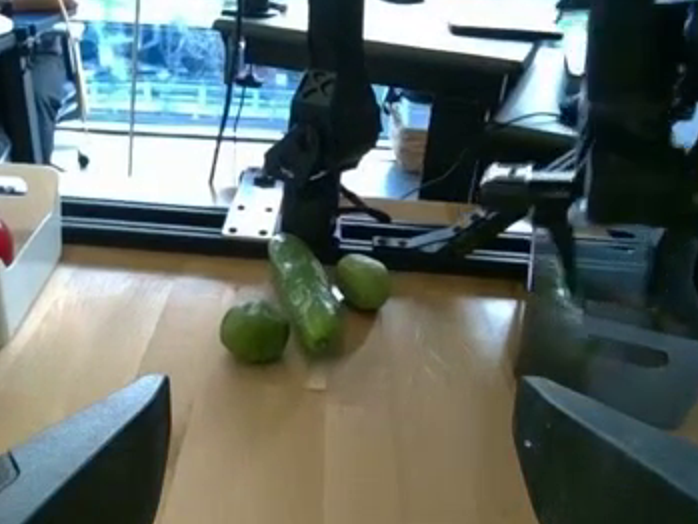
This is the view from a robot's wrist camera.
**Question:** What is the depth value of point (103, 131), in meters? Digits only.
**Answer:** 3.147

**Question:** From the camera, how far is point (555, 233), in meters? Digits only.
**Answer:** 0.483

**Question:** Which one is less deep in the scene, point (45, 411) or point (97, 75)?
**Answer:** point (45, 411)

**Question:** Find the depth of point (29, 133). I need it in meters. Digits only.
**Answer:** 2.158

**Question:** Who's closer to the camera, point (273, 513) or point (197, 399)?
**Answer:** point (273, 513)

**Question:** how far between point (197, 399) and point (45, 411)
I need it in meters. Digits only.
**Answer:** 0.104

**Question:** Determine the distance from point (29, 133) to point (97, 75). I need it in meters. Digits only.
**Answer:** 1.191

